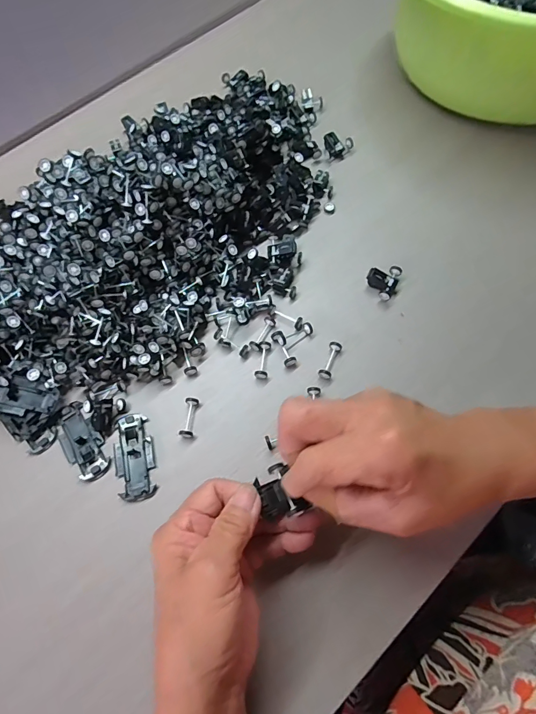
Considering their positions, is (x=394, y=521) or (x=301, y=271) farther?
(x=301, y=271)

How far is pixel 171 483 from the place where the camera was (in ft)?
0.98

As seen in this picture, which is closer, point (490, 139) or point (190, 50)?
point (490, 139)

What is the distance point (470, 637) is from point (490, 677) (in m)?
0.05

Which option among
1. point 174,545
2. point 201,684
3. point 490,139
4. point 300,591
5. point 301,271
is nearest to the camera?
point 201,684

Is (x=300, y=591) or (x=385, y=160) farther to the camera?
(x=385, y=160)

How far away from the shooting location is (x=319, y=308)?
354mm

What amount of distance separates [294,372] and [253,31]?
0.45m

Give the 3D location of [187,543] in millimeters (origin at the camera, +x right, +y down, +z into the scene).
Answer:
(-45, 106, 222)

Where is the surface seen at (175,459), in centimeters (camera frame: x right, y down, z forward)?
(-7.1, 7.9, 30.5)

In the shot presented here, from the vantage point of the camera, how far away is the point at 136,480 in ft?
0.97

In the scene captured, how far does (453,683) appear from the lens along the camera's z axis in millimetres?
267

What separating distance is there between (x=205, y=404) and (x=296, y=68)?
41.5 cm

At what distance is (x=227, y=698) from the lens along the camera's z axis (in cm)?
19.9

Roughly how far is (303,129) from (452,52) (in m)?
0.15

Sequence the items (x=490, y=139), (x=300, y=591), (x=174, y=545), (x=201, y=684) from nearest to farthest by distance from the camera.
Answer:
(x=201, y=684) < (x=174, y=545) < (x=300, y=591) < (x=490, y=139)

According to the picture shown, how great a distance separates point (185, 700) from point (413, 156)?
495mm

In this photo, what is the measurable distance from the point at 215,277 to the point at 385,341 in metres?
0.16

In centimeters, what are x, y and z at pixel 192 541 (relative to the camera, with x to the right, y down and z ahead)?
(-4.3, 10.5, 22.4)

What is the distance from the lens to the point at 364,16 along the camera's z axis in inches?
17.66

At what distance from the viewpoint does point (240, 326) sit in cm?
35.2

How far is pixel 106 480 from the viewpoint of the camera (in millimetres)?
298

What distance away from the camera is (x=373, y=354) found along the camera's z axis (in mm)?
332
